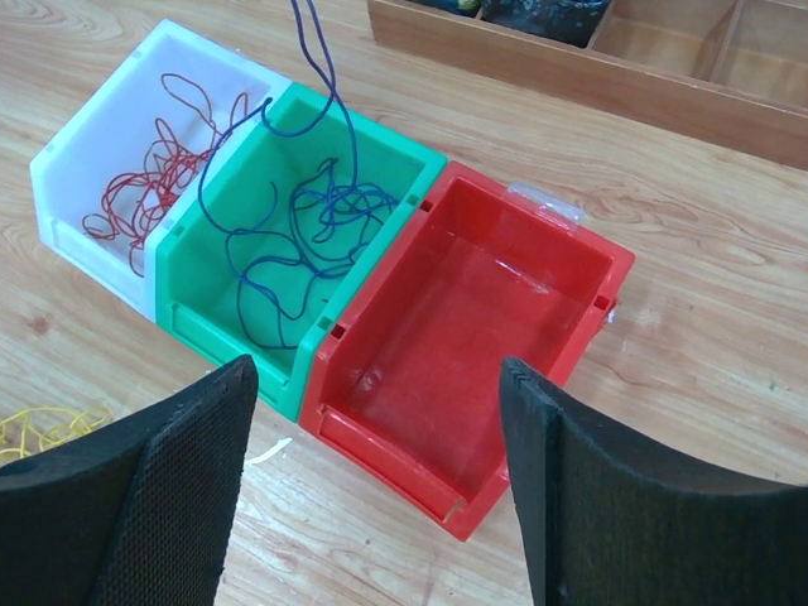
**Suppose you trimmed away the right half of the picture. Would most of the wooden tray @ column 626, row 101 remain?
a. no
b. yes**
a

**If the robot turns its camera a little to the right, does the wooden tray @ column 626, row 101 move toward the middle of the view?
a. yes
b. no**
a

